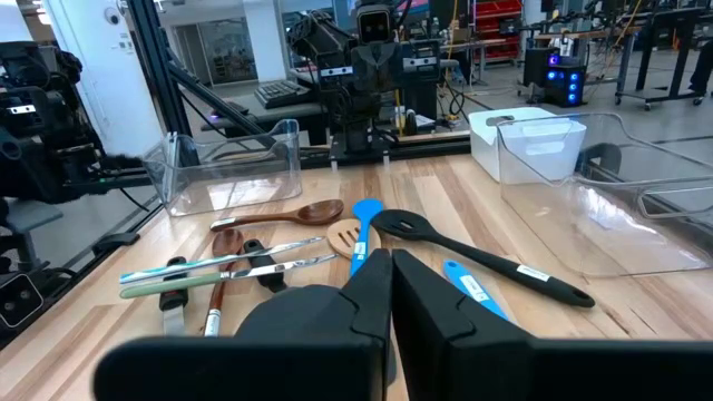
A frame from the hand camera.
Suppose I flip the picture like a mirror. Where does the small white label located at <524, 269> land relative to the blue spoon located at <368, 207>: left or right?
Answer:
left
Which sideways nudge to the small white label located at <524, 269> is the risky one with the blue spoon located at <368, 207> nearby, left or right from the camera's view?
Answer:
left
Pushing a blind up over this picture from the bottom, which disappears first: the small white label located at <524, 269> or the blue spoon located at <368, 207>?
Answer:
the small white label
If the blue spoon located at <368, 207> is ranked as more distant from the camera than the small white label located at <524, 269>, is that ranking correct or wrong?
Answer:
correct
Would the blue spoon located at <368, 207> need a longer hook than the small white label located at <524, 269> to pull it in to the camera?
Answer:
yes
